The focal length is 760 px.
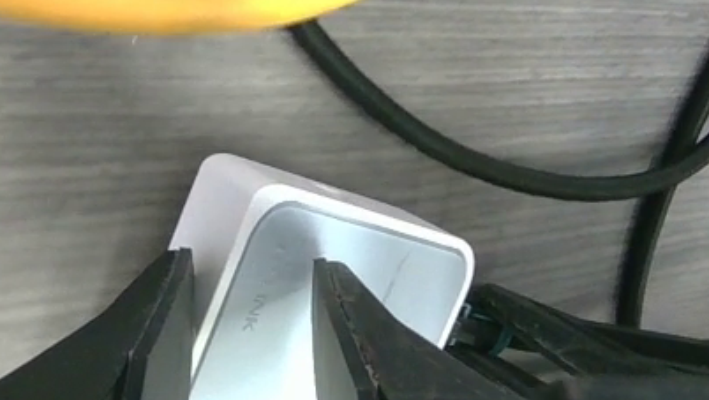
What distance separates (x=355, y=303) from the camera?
4.58 inches

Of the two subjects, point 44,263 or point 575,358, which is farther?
point 575,358

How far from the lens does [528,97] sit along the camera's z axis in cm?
20.8

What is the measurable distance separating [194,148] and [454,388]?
0.099 metres

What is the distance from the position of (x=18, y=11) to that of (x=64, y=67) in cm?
6.6

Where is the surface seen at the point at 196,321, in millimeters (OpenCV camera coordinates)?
(-30, 23, 144)

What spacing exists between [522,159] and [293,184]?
0.280 feet

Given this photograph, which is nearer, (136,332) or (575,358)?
(136,332)

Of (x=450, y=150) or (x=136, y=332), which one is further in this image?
(x=450, y=150)

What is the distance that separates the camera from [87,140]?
15.3 centimetres

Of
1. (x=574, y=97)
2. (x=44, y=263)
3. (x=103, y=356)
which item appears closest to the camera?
(x=103, y=356)

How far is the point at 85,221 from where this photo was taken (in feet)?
0.520

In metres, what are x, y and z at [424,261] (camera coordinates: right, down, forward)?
(0.015, 0.013, 0.171)

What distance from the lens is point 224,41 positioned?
16.1cm

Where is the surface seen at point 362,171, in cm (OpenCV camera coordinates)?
(0.1, -0.7, 18.9)

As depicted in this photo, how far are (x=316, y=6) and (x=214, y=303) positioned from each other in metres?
0.063

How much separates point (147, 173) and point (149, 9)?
0.077 meters

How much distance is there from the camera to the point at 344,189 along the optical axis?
0.189 m

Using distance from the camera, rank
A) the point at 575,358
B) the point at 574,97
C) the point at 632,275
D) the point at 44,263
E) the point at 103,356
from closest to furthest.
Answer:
the point at 103,356 → the point at 44,263 → the point at 575,358 → the point at 574,97 → the point at 632,275

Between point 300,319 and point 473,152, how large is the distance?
71 millimetres

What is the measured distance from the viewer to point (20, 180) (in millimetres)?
149

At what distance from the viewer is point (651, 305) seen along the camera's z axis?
0.261 m

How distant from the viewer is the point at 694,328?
276 millimetres
